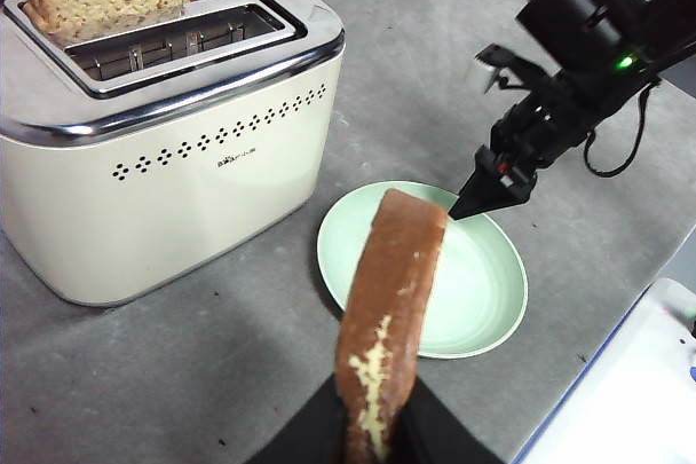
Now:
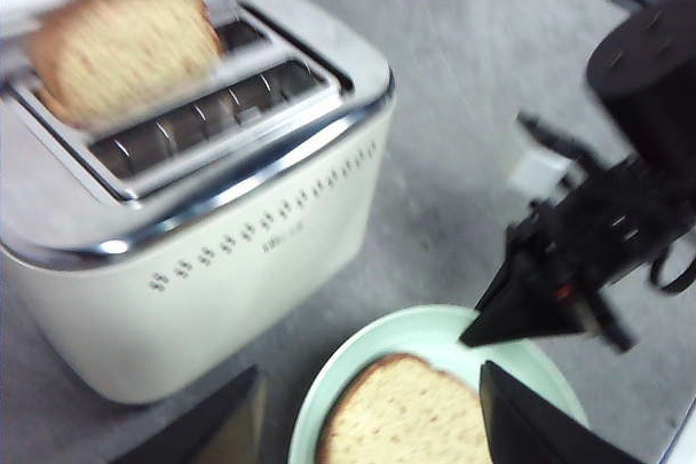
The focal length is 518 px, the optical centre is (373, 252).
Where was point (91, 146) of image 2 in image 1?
[67, 51]
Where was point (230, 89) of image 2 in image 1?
[198, 28]
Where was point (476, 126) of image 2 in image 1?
[430, 106]
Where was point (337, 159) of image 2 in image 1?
[288, 90]
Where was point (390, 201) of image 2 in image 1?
[344, 162]
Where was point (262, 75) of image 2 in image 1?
[228, 20]
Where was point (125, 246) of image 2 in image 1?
[91, 130]
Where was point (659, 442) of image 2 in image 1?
[569, 372]
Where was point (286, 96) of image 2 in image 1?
[247, 37]
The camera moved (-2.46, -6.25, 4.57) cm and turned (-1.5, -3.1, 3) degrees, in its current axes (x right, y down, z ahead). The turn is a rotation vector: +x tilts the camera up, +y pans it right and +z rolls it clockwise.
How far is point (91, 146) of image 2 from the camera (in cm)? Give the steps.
Match in image 1: (67, 51)
Lens distortion: small
Corrected for the turn = (67, 51) rotated by (1.5, 3.1, -3) degrees = (91, 57)
Shift in y = 57 − 146 = -89 px
Pixels from centre = 57 − 252 = -195 px
Depth = (focal length × move down − pixels from centre × move ahead) ÷ shift = (518 × (-6.25) − (-195) × 4.57) ÷ (-89) = (-3237.5 − (-891.15)) ÷ (-89) = -2346.35 ÷ (-89) = 26.4 cm
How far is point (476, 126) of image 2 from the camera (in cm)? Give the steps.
Match in image 1: (430, 106)
Lens distortion: small
Corrected for the turn = (430, 106) rotated by (1.5, 3.1, -3) degrees = (451, 87)
Shift in y = 87 − 126 = -39 px
Pixels from centre = 87 − 252 = -165 px
Depth = (focal length × move down − pixels from centre × move ahead) ÷ shift = (518 × (-6.25) − (-165) × 4.57) ÷ (-39) = (-3237.5 − (-754.05)) ÷ (-39) = -2483.45 ÷ (-39) = 63.7 cm
